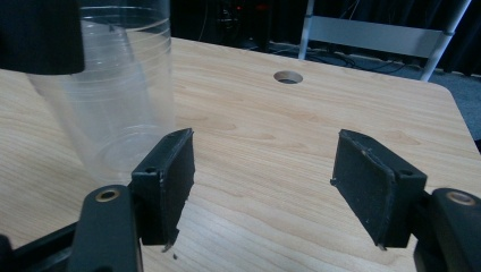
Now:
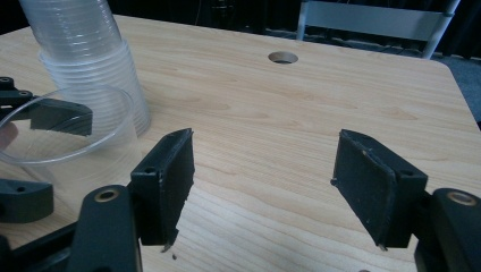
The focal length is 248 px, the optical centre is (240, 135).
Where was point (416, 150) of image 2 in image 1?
hidden
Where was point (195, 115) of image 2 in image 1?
[203, 134]
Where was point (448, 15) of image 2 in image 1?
[449, 33]
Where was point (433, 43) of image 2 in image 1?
[434, 60]
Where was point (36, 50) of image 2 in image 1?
hidden
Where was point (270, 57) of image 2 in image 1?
[275, 76]
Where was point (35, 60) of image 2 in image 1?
hidden
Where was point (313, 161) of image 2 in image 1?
[318, 185]
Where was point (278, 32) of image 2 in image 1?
[281, 44]
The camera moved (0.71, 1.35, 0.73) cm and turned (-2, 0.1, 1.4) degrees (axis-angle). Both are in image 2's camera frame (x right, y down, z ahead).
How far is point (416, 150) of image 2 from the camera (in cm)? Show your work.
In image 1: hidden, so can't triangulate
Estimated depth ≈ 25.0 cm
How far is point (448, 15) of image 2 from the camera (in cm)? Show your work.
In image 1: (449, 33)
Lens distortion: small
Without the rotation = (449, 33) rotated by (2, -0.1, -1.4) degrees = (449, 18)
Disparity in y = 18 - 15 = 3 px, too small to triangulate
Estimated depth ≈ 126.9 cm
